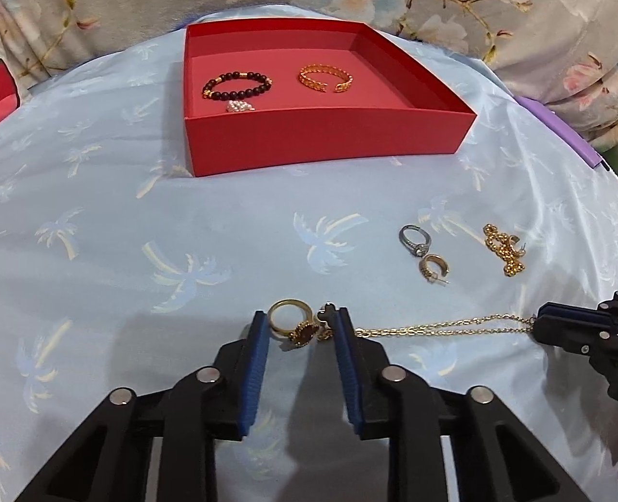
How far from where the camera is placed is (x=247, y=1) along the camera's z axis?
33.7cm

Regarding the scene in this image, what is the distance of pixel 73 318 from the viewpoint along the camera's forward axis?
11.2 cm

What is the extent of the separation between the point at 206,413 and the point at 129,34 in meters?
0.53

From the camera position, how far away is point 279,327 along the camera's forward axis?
0.13 meters

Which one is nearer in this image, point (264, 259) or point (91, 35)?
point (264, 259)

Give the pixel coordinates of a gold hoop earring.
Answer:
(433, 269)

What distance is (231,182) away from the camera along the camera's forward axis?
0.615 ft

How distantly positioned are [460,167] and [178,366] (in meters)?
0.27

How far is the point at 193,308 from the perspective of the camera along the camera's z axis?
0.424ft

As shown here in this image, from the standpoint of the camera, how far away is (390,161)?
0.23 meters

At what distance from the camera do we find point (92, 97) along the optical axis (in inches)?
9.83

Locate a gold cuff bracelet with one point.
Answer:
(326, 78)

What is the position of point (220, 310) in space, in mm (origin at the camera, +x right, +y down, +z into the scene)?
(-41, 27, 131)

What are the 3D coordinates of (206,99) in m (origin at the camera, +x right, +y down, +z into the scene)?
(-0.096, -0.143, 0.243)

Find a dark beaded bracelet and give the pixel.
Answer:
(237, 85)

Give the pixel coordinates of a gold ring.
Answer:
[292, 319]

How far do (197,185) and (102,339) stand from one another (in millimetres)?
114

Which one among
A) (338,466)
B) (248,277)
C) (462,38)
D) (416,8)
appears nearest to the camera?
(338,466)

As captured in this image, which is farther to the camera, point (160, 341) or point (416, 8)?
point (416, 8)

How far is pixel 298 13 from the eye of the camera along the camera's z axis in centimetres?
35.4

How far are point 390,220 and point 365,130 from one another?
0.07 metres
